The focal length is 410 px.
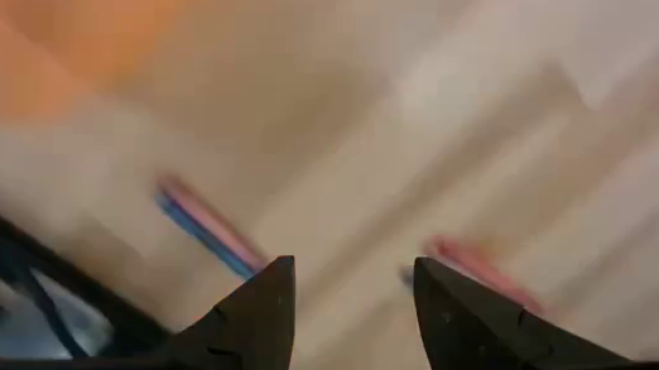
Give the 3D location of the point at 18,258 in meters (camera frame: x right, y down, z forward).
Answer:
(-0.173, 0.041, 0.219)

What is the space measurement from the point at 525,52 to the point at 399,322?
0.593 ft

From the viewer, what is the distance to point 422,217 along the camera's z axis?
250 mm

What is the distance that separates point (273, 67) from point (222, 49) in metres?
0.027

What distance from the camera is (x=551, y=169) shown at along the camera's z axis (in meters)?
0.247

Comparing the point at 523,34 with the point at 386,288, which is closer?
the point at 523,34

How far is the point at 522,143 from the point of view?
0.788 feet

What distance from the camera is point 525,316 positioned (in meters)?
0.072

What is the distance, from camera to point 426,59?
0.222 meters

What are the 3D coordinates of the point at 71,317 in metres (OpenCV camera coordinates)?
(-0.148, 0.076, 0.225)

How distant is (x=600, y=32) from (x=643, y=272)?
0.532ft

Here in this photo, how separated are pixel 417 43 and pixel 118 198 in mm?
188

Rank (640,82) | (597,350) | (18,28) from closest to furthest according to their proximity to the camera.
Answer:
(597,350) → (18,28) → (640,82)

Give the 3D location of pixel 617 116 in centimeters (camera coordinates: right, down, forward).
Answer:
(16.6, -3.9, 24.0)

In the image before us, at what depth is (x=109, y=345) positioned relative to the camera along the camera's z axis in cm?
23.3

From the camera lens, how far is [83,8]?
7.91 inches

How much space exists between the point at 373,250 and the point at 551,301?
130 mm

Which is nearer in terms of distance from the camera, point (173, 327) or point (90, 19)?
point (90, 19)

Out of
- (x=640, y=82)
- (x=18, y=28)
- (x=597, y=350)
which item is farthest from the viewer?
(x=640, y=82)

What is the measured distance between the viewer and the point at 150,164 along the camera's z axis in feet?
0.748

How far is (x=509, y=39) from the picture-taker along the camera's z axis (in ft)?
0.728

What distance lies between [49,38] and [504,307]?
23.6 cm

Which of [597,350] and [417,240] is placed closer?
[597,350]
